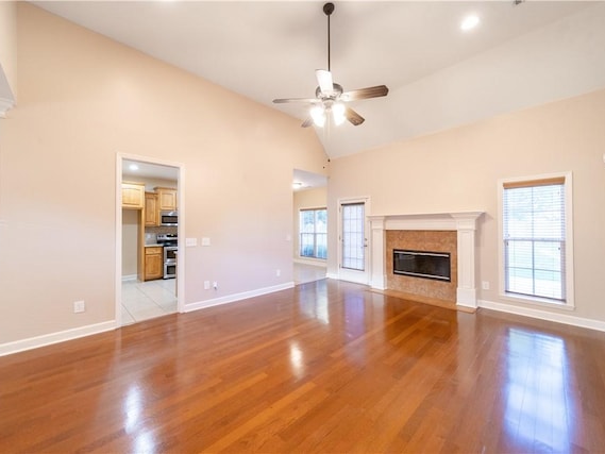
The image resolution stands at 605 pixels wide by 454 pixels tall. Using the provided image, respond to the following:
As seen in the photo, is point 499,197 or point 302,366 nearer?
point 302,366

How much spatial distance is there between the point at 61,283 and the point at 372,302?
14.9 feet

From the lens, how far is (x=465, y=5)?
281 centimetres

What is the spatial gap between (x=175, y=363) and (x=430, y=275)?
452 cm

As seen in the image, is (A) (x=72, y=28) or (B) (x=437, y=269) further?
(B) (x=437, y=269)

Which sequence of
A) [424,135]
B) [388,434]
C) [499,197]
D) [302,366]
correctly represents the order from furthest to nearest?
[424,135] → [499,197] → [302,366] → [388,434]

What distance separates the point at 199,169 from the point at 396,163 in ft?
13.1

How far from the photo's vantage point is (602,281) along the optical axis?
347 centimetres

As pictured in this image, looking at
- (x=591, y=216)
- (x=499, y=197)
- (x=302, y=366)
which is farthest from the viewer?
(x=499, y=197)

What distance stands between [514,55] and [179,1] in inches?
168

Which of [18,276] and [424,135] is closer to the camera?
[18,276]

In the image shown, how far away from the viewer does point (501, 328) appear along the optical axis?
350 centimetres

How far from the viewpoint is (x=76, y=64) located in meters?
2.91

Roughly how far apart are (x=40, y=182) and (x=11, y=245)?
0.75 m

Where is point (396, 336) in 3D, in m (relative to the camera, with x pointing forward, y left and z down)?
(3.17, -1.15, 1.36)

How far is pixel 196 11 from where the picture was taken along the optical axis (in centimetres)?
277

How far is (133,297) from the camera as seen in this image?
4.68 meters

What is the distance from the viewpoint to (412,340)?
3058 mm

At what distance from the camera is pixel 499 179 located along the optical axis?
13.8 ft

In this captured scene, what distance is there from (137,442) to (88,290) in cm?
231

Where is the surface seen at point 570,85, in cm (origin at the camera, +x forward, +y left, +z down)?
(355, -356, -189)

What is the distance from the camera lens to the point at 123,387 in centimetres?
205

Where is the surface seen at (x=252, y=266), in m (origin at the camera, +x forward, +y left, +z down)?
(4.84, 1.00, 0.77)
